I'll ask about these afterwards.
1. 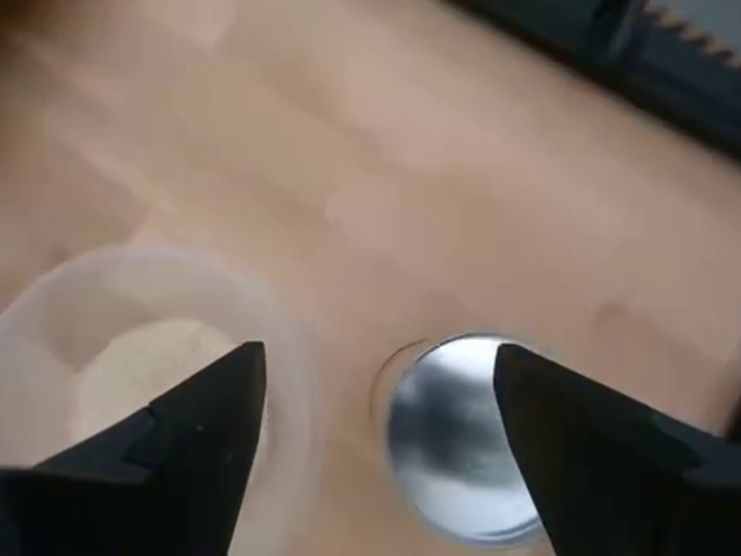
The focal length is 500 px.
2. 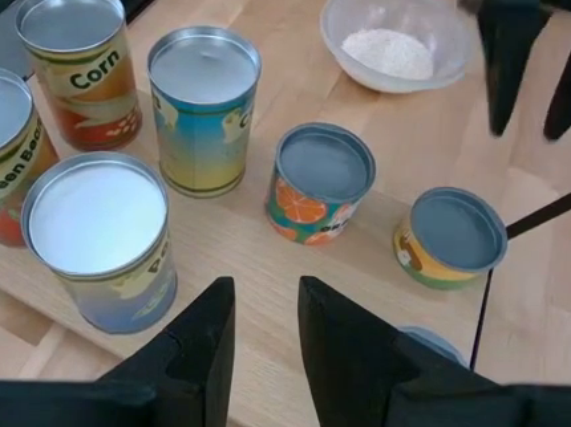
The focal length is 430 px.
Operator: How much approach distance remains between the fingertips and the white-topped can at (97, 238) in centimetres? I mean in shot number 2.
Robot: 8.5
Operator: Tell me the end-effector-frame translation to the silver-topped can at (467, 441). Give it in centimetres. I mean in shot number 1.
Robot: 3.2 right, 5.5 down, 4.3 forward
